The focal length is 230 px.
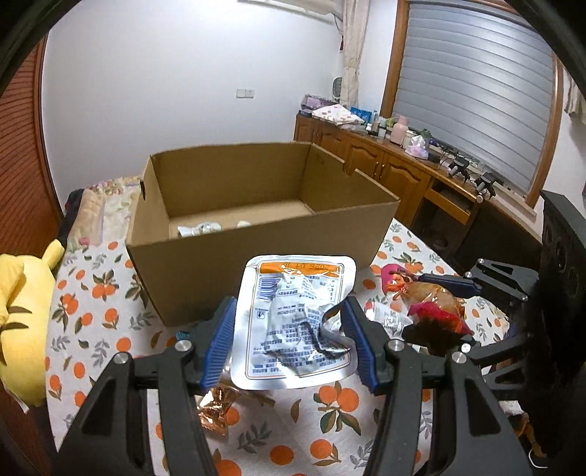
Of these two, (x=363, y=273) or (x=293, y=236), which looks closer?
(x=293, y=236)

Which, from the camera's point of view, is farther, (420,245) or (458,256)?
(458,256)

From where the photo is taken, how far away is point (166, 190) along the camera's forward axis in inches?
13.09

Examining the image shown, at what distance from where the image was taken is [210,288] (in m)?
0.20

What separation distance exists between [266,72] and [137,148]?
1347mm

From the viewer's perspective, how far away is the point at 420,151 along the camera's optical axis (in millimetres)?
1255

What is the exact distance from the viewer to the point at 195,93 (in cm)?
147.0

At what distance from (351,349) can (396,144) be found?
1.83 m

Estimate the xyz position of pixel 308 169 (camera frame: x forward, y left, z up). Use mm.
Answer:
(432, -35, 147)

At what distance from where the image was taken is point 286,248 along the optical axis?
215 mm

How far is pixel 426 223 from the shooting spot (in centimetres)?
146.5

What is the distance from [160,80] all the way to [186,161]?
1729mm

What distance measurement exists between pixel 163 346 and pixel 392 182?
1547mm

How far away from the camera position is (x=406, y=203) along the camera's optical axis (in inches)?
52.65

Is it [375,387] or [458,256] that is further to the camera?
[458,256]

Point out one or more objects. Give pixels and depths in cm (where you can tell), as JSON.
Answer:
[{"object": "wooden cabinet", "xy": [385, 168], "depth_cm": 141.3}, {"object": "open cardboard box", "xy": [256, 234], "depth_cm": 18.5}, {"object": "orange-print cloth", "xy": [110, 293], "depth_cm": 22.4}, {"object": "crumpled silver snack pouch", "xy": [296, 318], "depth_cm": 10.9}, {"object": "yellow plush", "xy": [22, 311]}]

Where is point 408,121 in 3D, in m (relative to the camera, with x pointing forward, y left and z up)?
(1.391, -0.917, 0.947)

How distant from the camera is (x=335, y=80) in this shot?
6.379 feet
